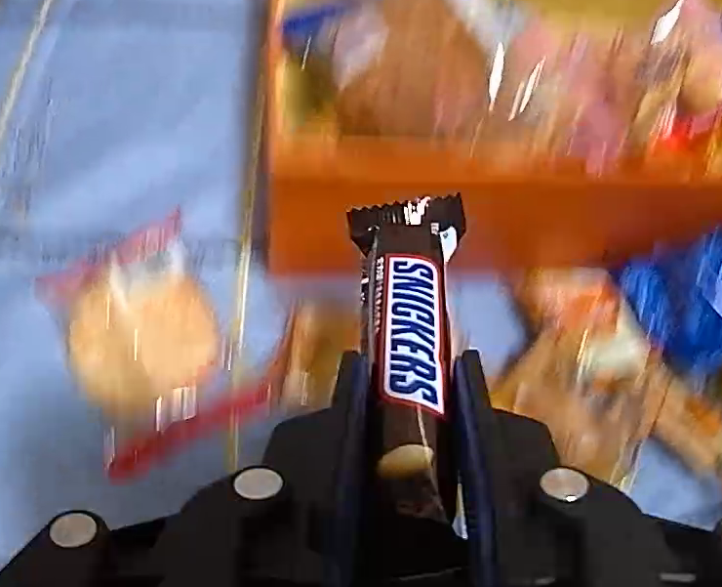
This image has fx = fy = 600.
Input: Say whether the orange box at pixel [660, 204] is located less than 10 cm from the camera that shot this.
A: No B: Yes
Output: A: No
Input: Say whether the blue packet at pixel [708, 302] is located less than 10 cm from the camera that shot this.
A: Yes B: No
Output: B: No
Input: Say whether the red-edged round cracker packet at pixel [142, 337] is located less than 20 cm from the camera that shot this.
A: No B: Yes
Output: A: No
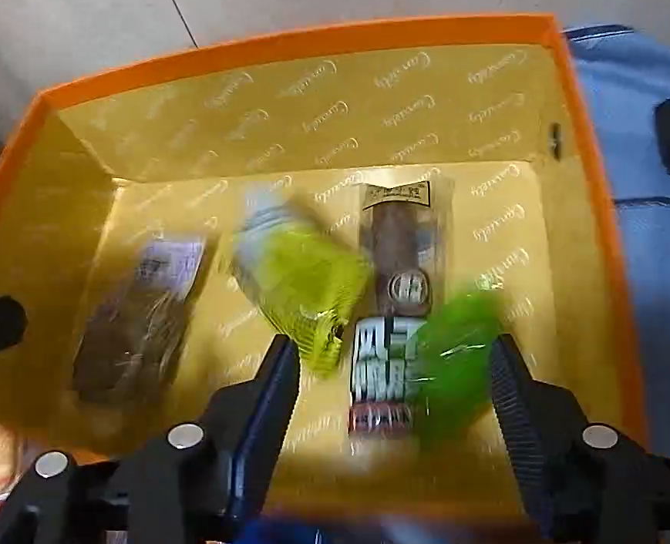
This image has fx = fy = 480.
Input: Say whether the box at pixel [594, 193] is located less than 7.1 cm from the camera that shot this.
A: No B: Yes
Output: A: No
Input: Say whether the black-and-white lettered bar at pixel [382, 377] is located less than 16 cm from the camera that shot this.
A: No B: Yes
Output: A: No
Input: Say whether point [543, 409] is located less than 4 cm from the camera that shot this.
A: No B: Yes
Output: A: No
